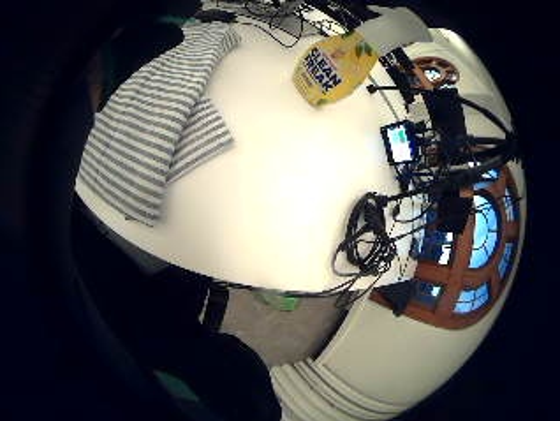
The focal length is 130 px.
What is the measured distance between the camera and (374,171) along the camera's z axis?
0.284 meters

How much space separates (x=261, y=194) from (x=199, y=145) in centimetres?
9.5

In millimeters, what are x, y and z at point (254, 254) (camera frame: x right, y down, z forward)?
(-33, 57, 166)

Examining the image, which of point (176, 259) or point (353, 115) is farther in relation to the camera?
point (353, 115)

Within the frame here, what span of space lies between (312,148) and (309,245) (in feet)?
0.511

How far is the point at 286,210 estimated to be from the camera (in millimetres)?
183

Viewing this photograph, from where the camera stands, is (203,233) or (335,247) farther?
(335,247)

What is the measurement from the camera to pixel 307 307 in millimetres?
1234

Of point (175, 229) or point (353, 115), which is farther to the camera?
point (353, 115)

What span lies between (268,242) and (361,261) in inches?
8.66

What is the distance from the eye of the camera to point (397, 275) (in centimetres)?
41.5

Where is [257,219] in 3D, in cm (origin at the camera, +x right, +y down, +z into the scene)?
(-2.8, 1.1, 16.7)

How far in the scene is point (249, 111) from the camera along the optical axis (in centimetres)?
15.0

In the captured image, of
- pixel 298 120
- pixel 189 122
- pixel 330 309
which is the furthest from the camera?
pixel 330 309

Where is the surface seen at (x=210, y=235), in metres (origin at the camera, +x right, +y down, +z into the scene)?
(-0.080, 0.029, 0.142)

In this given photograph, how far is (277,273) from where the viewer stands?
0.181 m

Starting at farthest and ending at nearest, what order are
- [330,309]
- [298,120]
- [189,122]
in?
[330,309] > [298,120] > [189,122]

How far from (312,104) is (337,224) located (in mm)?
224

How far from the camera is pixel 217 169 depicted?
0.143 meters

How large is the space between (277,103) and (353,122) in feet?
0.661

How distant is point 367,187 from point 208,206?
0.311m

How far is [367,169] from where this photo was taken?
0.884 ft

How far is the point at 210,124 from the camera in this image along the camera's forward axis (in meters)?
0.129
